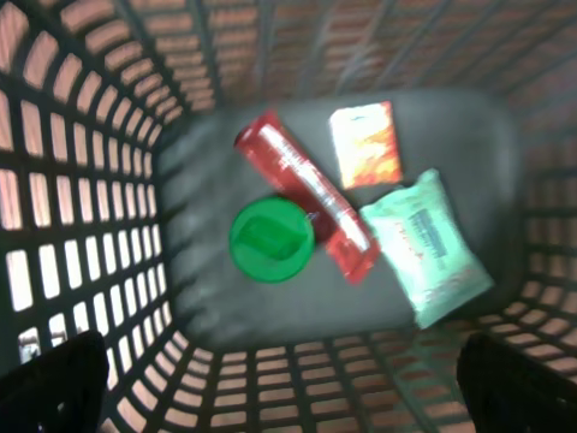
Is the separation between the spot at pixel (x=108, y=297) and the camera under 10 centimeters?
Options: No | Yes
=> No
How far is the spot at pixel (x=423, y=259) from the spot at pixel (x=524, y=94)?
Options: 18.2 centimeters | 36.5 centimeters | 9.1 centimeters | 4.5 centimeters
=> 18.2 centimeters
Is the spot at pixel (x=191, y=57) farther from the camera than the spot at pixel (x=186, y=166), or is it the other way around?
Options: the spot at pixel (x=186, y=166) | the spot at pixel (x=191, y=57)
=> the spot at pixel (x=186, y=166)
